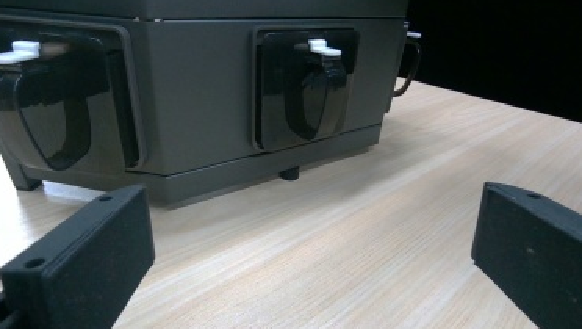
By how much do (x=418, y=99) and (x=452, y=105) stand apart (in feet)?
0.165

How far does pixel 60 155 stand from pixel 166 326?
0.109 meters

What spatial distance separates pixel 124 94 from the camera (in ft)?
0.587

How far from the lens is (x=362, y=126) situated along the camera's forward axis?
12.18 inches

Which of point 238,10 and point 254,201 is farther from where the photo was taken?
point 254,201

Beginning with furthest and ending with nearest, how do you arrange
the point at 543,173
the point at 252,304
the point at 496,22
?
the point at 496,22 → the point at 543,173 → the point at 252,304

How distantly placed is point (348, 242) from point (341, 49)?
132 millimetres

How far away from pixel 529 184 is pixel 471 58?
81.7cm

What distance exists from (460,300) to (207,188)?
0.165 metres

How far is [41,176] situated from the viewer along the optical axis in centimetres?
22.9

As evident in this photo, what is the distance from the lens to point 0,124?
0.518ft

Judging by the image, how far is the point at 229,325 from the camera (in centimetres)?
15.2

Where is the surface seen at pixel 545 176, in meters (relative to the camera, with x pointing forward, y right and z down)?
(0.314, 0.234, 0.011)

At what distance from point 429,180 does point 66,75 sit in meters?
0.267

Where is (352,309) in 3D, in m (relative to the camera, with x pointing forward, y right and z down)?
(0.165, 0.030, 0.071)

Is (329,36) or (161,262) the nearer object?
(161,262)

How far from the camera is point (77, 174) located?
223 mm

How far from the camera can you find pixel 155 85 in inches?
7.14

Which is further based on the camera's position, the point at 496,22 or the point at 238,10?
the point at 496,22

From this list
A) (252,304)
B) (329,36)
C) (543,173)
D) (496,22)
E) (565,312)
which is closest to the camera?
(565,312)

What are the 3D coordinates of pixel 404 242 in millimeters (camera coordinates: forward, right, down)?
(214, 71, 49)

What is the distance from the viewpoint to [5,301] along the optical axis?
5.6 cm

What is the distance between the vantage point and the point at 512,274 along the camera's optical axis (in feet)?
0.257
